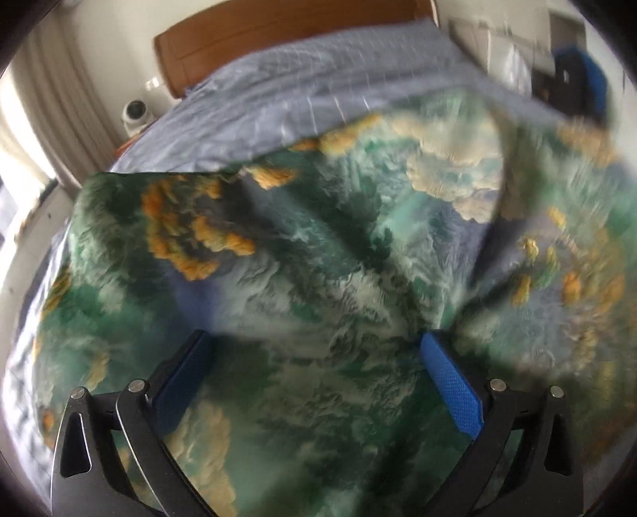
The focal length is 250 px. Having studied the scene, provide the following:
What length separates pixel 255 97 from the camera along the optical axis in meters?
0.57

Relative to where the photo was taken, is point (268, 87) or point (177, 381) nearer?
point (177, 381)

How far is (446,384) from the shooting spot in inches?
3.05

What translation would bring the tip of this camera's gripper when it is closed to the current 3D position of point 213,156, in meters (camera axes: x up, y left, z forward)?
(0.213, 0.171, 0.226)

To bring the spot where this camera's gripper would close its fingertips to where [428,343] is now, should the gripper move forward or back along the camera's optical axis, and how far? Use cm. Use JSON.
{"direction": "back", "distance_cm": 3.3}

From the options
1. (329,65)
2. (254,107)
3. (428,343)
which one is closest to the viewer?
(428,343)

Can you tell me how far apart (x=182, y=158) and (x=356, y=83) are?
45.6 centimetres

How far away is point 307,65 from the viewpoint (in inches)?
33.93

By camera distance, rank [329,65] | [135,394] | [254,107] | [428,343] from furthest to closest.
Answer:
1. [329,65]
2. [254,107]
3. [428,343]
4. [135,394]

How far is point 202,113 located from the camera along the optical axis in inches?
23.87

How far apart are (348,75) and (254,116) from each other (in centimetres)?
37.8

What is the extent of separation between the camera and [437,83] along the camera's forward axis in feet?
1.51

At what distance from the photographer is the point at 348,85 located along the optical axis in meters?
0.49

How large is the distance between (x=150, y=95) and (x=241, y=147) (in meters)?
1.88

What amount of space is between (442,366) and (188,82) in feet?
6.29

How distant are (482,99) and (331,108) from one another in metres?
0.36

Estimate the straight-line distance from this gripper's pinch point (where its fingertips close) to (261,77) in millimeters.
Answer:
1096

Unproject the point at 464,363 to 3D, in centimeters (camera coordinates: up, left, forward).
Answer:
(-3.7, -5.6, 7.5)

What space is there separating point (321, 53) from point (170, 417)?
1385 millimetres

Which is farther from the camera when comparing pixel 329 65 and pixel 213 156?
pixel 329 65

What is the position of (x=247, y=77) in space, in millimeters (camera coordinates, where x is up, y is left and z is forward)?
(820, 303, 827)

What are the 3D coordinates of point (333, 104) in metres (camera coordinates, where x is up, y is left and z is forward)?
(0.306, -0.032, 0.401)

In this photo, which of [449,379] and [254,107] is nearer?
[449,379]

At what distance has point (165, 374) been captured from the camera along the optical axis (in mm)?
70

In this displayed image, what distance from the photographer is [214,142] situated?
0.40 meters

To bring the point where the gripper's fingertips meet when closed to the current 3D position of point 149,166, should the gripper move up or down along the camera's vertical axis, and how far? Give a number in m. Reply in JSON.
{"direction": "up", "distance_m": 0.248}

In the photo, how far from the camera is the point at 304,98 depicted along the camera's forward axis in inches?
18.03
